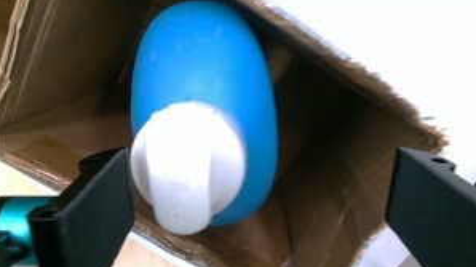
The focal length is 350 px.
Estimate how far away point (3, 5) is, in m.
0.246
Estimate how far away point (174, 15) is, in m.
0.124
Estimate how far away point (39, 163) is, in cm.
13.6
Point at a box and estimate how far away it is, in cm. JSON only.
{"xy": [19, 77], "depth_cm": 13.5}
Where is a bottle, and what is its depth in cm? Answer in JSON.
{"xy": [203, 99], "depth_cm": 10.8}
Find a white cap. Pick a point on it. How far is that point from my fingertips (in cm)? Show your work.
Where the fingertips would meet: at (259, 183), depth ≈ 11.4 cm
White cap: at (189, 154), depth ≈ 9.0 cm
Forward = object depth - fingertip depth = 9.0 - 11.4 = -2.4 cm
Right of the fingertips ≈ -2.0 cm
Down from the fingertips ≈ -0.9 cm
Total distance = √(forward² + right² + down²) = √((-2.4)² + (-2.0)² + (-0.9)²) = 3.3 cm
